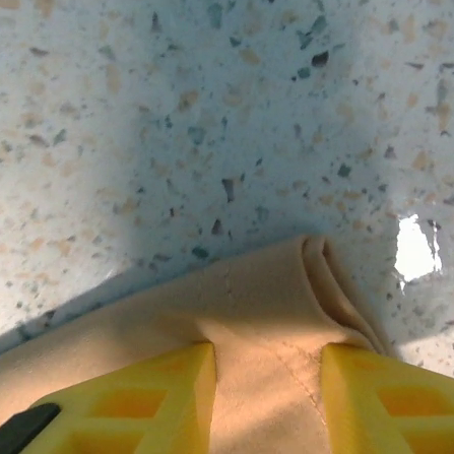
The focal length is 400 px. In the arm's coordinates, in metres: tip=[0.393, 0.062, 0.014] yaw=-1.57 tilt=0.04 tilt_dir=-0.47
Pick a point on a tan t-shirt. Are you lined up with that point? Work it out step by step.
Tan t-shirt: pixel (261, 302)
Going straight down, the gripper lands at: (268, 361)
Error right in the image ≈ -0.001 m
Error up in the image ≈ 0.021 m
Image right, in the arm's axes = (cos(yaw), sin(yaw)) = (cos(-1.57), sin(-1.57)) = (0.001, -1.000)
Image up, in the arm's axes = (-sin(yaw), cos(yaw)) = (1.000, 0.001)
Move = error right · image right + error up · image up = -0.001 · (0.001, -1.000) + 0.021 · (1.000, 0.001) = (0.021, 0.001) m
Goal = tip + move = (0.393, 0.062) + (0.021, 0.001) = (0.414, 0.063) m
Distance to move = √(0.021² + 0.001²) = 0.021 m
Lined up (within 0.02 m)? 0.021 ≥ 0.02, so no
